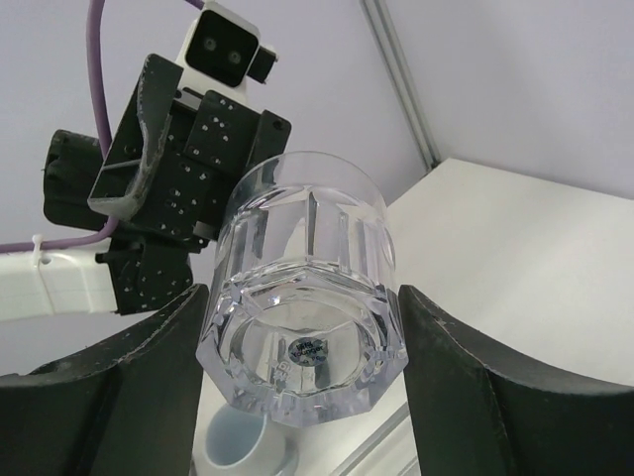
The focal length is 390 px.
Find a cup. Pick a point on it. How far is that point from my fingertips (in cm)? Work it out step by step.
Where the fingertips would meet: at (307, 294), depth ~ 14.9 cm
Cup: at (302, 346), depth ~ 12.2 cm
Forward = object depth - fingertip depth = 12.2 - 14.9 = -2.7 cm
Right of the fingertips ~ -0.1 cm
Down from the fingertips ~ 1.3 cm
Distance = sqrt(forward**2 + right**2 + down**2) = sqrt((-2.7)**2 + (-0.1)**2 + 1.3**2) = 3.0 cm
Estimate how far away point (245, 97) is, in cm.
28.1
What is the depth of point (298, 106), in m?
0.715
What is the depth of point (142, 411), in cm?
7.9
